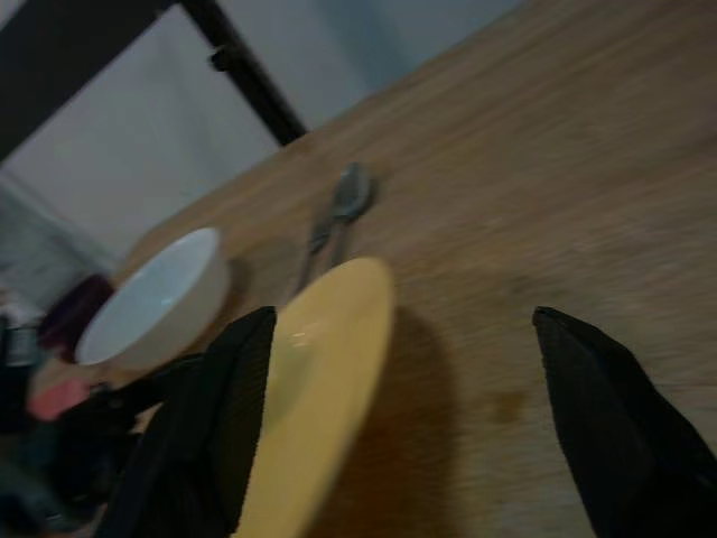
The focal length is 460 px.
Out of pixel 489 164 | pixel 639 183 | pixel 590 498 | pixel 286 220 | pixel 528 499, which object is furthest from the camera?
pixel 286 220

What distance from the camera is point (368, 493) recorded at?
175 millimetres

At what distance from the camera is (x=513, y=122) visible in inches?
12.99

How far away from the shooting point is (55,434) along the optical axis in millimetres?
219

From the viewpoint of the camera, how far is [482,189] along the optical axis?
0.948 ft

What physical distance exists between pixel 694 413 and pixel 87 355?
39.9 cm

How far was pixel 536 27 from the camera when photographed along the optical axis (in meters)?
0.447

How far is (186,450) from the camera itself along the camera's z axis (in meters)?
0.065

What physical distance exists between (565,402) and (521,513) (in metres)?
0.071

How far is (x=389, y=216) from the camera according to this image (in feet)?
1.100

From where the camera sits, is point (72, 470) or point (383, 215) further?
point (383, 215)

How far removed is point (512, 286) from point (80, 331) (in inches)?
16.23

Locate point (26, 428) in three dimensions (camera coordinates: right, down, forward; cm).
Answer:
(-16.0, 7.9, 21.7)

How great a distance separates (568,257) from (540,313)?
4.56 inches

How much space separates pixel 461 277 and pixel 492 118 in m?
0.178

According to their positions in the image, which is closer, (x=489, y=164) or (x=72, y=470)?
(x=72, y=470)

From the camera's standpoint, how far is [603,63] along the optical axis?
318 mm

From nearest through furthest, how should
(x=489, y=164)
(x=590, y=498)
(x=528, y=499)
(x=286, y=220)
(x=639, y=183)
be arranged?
1. (x=590, y=498)
2. (x=528, y=499)
3. (x=639, y=183)
4. (x=489, y=164)
5. (x=286, y=220)

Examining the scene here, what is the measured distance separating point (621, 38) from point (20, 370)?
427 millimetres

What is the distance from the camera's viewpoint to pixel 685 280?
164mm

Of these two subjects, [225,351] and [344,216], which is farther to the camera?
[344,216]

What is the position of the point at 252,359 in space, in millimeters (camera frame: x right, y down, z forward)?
(-21, 19, 89)

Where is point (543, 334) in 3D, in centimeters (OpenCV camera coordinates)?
(4.1, 1.6, 10.0)
